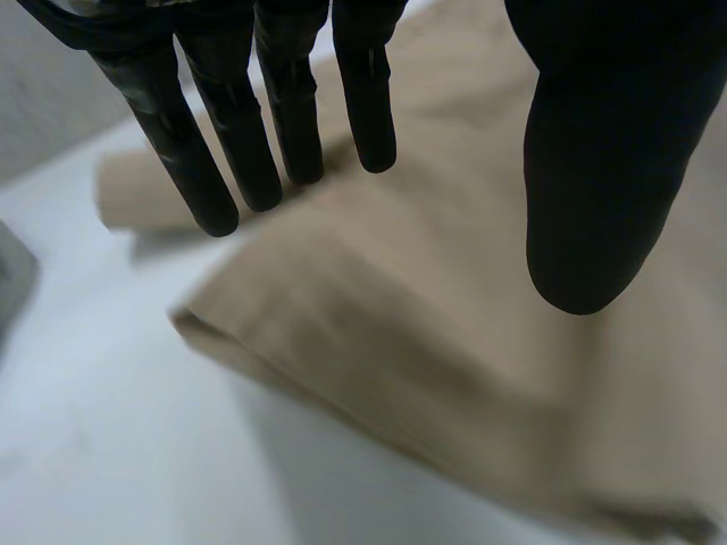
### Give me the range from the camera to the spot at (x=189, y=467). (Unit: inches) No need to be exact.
Roughly 8 in

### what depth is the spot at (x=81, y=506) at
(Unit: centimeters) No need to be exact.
Roughly 21 cm

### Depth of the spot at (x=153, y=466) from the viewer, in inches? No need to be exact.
Roughly 8 in

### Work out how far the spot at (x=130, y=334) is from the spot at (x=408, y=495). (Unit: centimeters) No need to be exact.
Roughly 20 cm

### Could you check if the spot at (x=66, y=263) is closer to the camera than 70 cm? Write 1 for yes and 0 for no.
1

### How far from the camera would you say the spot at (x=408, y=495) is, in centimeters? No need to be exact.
Roughly 18 cm

